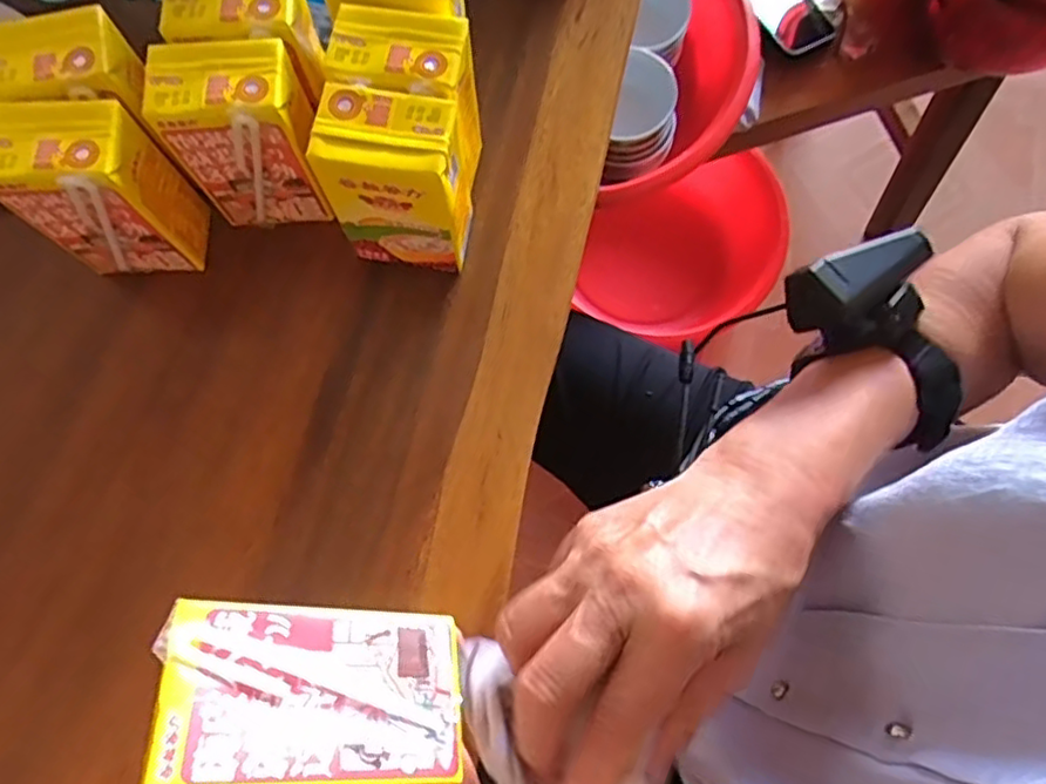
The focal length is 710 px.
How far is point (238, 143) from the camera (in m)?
0.354
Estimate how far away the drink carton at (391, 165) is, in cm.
37.8
